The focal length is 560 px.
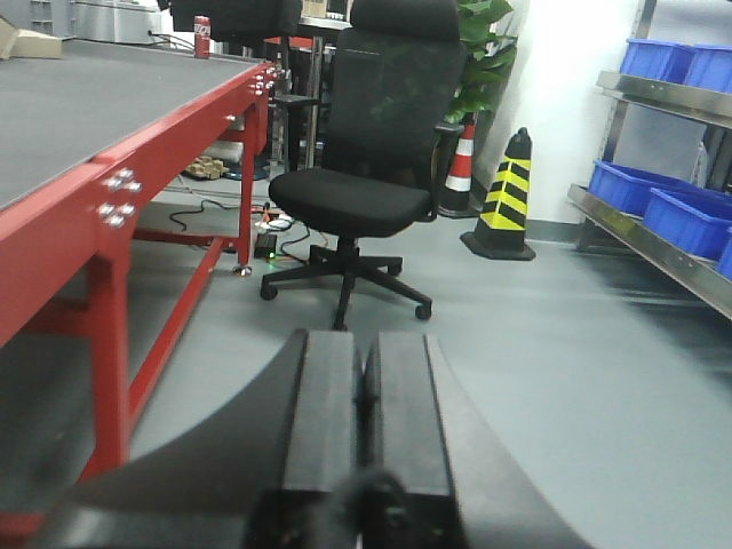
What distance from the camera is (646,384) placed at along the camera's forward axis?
1.81 m

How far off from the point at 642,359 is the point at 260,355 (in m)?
1.30

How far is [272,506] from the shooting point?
0.230 ft

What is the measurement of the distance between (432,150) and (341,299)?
63.3cm

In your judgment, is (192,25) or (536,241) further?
(536,241)

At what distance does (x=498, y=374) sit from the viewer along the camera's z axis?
1755mm

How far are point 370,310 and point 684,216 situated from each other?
1182 mm

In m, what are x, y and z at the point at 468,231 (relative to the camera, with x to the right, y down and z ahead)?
(0.605, -0.087, 2.981)

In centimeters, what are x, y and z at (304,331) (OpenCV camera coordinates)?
(-1.1, 1.8, 12.2)

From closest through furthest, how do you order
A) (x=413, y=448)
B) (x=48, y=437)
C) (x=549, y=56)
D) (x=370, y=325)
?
(x=413, y=448)
(x=48, y=437)
(x=370, y=325)
(x=549, y=56)

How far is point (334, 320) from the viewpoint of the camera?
1948 millimetres

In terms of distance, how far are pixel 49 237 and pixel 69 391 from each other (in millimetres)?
1059

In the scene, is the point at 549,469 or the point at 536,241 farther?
the point at 536,241

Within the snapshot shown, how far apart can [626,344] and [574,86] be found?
50.36 inches

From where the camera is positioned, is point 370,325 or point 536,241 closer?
point 370,325

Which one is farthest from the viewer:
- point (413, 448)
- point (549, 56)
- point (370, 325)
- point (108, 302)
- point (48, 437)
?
point (549, 56)

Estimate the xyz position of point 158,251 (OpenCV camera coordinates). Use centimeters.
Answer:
(-79.8, 1.2, 231.3)

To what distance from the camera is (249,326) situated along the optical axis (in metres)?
1.85

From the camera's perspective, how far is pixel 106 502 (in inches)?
2.46

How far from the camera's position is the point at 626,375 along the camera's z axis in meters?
1.84

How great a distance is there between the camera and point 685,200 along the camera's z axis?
2.21 m

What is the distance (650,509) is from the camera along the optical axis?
131.0 centimetres

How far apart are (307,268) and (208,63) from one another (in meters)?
0.81
